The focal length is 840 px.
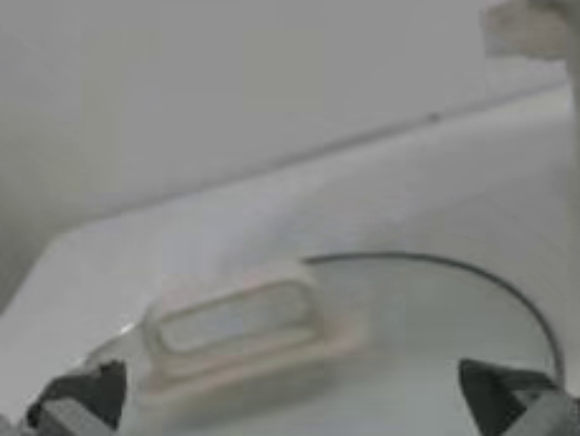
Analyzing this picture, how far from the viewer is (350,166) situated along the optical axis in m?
0.695

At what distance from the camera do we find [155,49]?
2.352ft

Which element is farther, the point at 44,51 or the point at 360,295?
the point at 44,51

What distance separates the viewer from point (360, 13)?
27.69 inches

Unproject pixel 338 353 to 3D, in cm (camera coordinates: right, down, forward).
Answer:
(2.2, 6.3, 39.7)

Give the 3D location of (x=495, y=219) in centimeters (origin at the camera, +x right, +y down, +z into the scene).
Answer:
(12.7, 0.0, 52.9)

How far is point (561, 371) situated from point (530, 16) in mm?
164

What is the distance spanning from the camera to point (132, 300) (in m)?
0.582

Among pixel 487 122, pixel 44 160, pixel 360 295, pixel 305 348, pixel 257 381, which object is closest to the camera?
pixel 305 348

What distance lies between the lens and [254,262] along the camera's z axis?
58.0 centimetres

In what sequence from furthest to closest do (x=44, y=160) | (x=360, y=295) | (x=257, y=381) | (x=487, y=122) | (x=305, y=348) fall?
(x=44, y=160) → (x=487, y=122) → (x=360, y=295) → (x=257, y=381) → (x=305, y=348)

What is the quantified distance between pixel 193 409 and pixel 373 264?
5.99 inches

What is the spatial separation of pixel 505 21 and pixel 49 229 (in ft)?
1.654

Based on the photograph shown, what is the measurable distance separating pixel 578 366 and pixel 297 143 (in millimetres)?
412

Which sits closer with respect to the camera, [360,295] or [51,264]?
[360,295]

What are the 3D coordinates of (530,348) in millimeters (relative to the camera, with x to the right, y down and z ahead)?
(111, 60, 395)

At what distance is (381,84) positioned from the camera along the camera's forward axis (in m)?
0.725

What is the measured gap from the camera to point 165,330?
0.425 meters

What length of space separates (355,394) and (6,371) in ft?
0.840

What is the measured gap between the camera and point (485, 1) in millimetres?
697

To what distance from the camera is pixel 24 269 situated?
79.7 cm

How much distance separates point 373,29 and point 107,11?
0.748 feet
